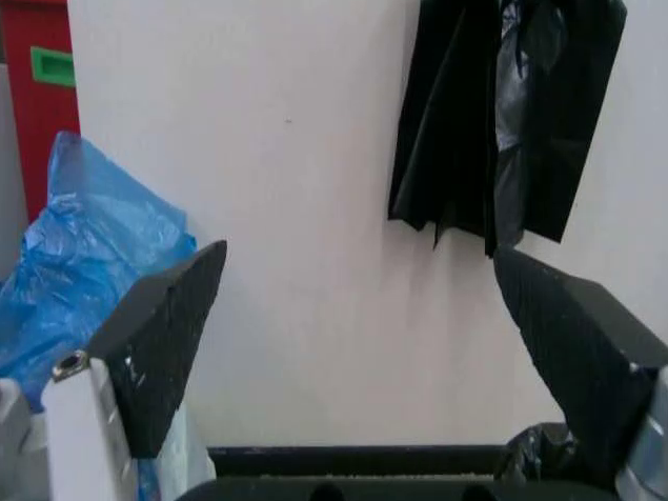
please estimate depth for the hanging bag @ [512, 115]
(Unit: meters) 0.462 meters
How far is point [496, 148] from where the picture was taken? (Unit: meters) 0.451 meters
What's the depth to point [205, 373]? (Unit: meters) 0.573 meters
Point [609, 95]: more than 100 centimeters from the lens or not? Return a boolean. false
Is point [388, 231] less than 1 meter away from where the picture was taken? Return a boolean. true
